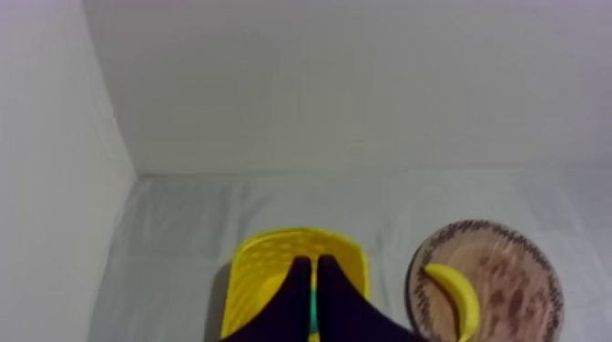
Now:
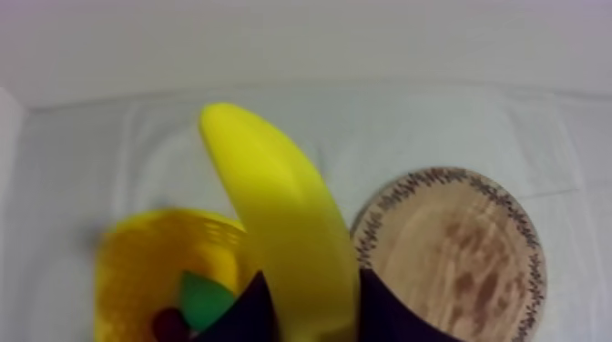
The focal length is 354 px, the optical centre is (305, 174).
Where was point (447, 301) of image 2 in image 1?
[486, 310]
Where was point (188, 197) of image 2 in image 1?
hidden
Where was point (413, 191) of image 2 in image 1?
[452, 235]
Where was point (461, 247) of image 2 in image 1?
[491, 273]
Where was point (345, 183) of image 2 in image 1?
[402, 231]
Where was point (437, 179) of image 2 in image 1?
[469, 227]
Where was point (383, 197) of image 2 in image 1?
[432, 239]
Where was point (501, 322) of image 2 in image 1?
[531, 325]
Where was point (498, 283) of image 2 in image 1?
[524, 297]
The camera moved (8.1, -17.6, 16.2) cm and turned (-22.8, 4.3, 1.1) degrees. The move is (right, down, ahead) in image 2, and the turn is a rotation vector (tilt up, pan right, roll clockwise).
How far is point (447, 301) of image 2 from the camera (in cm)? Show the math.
In image 1: (486, 310)
Lens distortion: too large to triangulate
Depth ≈ 45.5 cm
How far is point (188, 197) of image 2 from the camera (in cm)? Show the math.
In image 1: hidden, so can't triangulate
Depth ≈ 48.2 cm
